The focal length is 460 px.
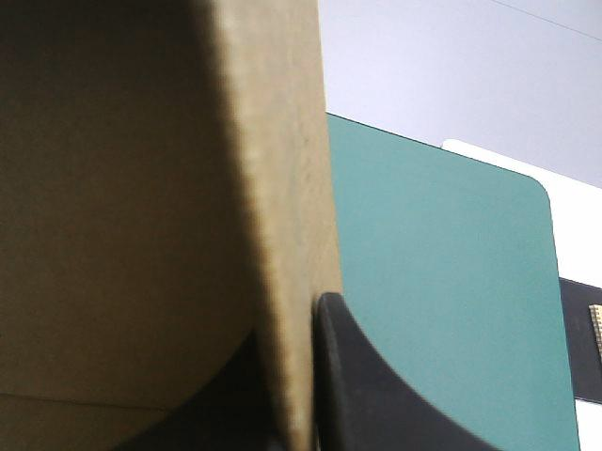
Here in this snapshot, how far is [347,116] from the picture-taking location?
0.64 meters

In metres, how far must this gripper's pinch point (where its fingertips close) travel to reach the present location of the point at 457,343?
0.43

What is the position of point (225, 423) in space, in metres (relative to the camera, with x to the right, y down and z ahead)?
(-0.010, 0.031, 0.065)

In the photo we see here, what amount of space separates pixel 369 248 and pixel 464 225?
0.447ft

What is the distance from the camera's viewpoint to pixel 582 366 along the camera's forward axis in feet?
1.77

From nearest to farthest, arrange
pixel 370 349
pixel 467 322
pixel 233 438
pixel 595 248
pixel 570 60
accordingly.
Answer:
pixel 233 438 → pixel 370 349 → pixel 467 322 → pixel 595 248 → pixel 570 60

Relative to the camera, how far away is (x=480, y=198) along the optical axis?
0.60 metres

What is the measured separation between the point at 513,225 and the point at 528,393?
0.20m

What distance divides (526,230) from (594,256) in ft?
0.39

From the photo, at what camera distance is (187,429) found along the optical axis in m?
0.06

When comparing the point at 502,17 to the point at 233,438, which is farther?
the point at 502,17

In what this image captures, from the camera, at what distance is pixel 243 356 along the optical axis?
0.283ft

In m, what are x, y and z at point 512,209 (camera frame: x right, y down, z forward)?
(0.274, 0.007, 0.605)

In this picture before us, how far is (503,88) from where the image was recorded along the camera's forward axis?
751 mm

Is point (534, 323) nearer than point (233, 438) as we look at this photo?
No

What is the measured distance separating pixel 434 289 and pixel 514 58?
19.06 inches

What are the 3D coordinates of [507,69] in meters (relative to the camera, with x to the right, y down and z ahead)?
(0.343, -0.223, 0.775)

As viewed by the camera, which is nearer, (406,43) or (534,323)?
(534,323)

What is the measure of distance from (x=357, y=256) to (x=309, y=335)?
1.402ft

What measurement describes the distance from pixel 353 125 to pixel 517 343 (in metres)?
0.32

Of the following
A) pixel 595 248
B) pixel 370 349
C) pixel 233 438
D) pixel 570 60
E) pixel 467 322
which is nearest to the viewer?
pixel 233 438

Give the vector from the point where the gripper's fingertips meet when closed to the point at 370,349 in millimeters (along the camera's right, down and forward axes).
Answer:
(12, -4, -32)

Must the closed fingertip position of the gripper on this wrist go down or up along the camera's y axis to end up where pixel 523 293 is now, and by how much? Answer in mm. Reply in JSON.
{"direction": "down", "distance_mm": 74}

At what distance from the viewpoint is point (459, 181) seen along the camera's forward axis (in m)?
0.60

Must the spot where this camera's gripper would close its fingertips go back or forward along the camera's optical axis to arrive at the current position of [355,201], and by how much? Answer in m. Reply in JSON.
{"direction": "forward", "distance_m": 0.422}

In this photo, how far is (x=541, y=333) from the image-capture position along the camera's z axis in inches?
21.03

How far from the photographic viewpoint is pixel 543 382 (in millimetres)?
507
